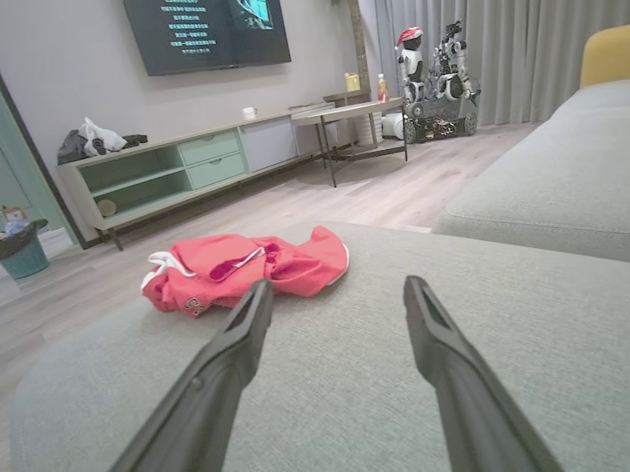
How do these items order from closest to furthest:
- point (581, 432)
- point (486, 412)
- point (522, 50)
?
point (486, 412) → point (581, 432) → point (522, 50)

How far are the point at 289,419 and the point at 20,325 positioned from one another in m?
1.584

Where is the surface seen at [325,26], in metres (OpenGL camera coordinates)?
(0.101, 1.971, -3.176)

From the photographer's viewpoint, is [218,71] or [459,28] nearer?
[218,71]

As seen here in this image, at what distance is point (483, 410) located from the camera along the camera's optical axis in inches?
2.34

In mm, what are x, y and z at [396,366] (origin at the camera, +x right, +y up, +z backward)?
(57, -92, -218)

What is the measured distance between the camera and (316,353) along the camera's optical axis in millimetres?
251

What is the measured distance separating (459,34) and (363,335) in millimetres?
3785

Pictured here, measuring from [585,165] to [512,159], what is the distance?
180 mm

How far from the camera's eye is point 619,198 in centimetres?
43.9

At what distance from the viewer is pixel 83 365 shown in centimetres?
33.5

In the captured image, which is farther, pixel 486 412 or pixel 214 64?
pixel 214 64

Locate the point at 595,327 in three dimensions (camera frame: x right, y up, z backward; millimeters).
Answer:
(197, -64, -207)

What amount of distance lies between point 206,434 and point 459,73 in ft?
11.709

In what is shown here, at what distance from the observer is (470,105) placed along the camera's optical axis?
303.3cm

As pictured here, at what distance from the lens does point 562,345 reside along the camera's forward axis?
0.199m

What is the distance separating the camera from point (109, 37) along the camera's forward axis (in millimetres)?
1969

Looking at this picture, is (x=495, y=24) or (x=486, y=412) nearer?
(x=486, y=412)

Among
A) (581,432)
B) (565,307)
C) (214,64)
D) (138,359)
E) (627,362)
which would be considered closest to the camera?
(581,432)

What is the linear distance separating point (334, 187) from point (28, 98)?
171.5 cm

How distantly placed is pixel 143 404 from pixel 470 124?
11.177 ft

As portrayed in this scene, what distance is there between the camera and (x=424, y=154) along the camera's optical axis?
263.2 cm

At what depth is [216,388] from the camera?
6.8 cm
